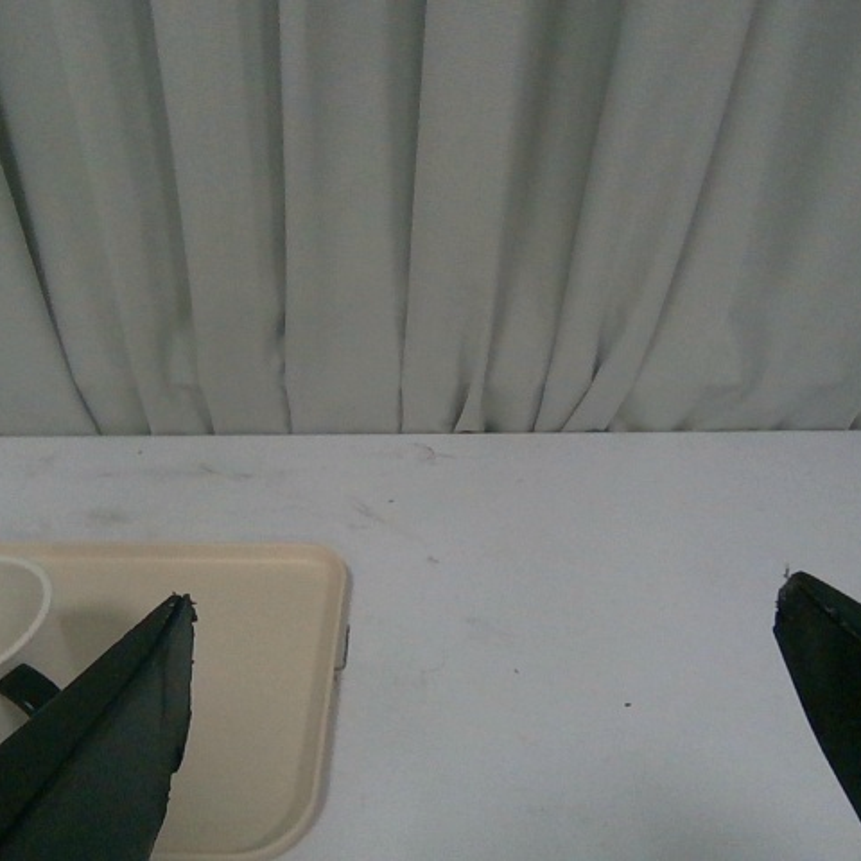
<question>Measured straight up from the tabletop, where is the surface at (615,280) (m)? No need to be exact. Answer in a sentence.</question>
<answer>Measured up from the tabletop, the surface at (615,280) is at 0.16 metres.</answer>
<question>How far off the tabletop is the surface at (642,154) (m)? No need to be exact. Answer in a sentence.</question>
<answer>The surface at (642,154) is 0.25 metres above the tabletop.</answer>
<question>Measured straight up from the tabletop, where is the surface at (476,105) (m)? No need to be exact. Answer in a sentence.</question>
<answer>Relative to the tabletop, the height of the surface at (476,105) is 0.28 metres.</answer>
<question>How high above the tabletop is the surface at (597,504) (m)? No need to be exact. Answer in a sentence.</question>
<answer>Relative to the tabletop, the height of the surface at (597,504) is 0.00 metres.</answer>
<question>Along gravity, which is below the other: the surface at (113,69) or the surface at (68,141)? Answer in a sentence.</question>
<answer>The one that's lower is the surface at (68,141).</answer>
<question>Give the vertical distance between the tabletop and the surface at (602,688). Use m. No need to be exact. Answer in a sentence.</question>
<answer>Measured up from the tabletop, the surface at (602,688) is at 0.00 metres.</answer>
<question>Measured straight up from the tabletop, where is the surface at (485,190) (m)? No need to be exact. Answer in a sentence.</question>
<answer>The surface at (485,190) is 0.23 metres above the tabletop.</answer>
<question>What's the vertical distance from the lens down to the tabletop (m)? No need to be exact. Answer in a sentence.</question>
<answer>The lens's height over the tabletop is 0.33 metres.</answer>
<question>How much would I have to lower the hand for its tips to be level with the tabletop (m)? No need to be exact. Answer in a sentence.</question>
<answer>To bring its tips level with the tabletop, the hand must descend 0.26 metres.</answer>
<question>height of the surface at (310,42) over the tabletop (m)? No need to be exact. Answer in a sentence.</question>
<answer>Measured up from the tabletop, the surface at (310,42) is at 0.32 metres.</answer>
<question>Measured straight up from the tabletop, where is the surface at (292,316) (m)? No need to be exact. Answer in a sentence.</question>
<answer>Measured up from the tabletop, the surface at (292,316) is at 0.13 metres.</answer>
